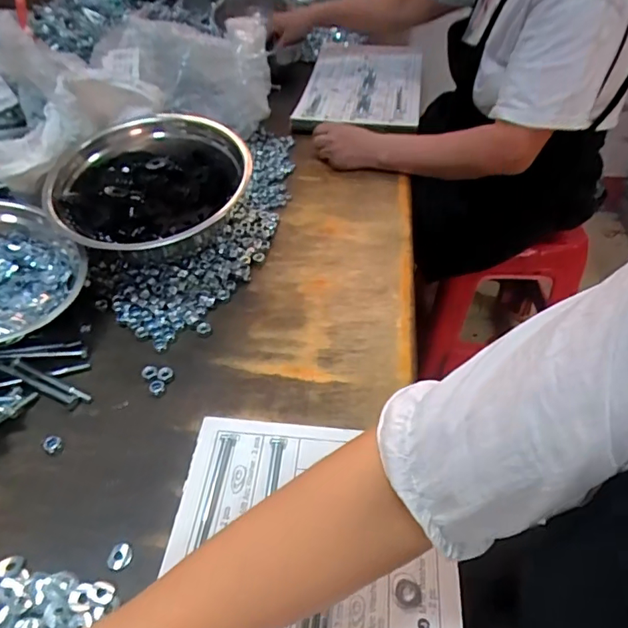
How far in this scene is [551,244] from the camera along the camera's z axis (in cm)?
111.2

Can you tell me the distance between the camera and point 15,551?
0.433 m

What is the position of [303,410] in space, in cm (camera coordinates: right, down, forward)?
(-1.1, 10.0, 52.9)

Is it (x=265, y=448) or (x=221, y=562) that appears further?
(x=265, y=448)

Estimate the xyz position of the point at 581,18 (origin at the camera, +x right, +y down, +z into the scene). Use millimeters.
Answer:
(383, -423, 727)

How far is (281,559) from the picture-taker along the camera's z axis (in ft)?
0.972

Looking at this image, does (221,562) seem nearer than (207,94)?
Yes

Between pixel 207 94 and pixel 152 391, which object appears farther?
pixel 207 94

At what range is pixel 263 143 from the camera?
92.3cm

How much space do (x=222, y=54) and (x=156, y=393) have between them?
0.577 meters

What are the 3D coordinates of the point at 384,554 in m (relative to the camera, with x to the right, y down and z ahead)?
(0.041, 0.141, 0.297)

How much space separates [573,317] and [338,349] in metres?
0.352

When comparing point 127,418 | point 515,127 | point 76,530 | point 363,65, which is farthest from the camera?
point 363,65

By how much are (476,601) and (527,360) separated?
27.2cm

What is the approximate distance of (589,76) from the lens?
29.19 inches

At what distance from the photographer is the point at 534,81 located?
28.84 inches

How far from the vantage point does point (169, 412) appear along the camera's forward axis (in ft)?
1.749

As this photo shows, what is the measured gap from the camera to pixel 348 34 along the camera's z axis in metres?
1.234

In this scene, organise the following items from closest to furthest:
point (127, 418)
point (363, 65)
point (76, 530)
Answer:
point (76, 530) < point (127, 418) < point (363, 65)

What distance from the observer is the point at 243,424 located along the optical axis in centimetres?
50.5

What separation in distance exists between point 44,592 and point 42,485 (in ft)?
0.349

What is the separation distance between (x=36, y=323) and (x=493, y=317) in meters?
1.291

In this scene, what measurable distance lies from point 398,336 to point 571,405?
35.8cm
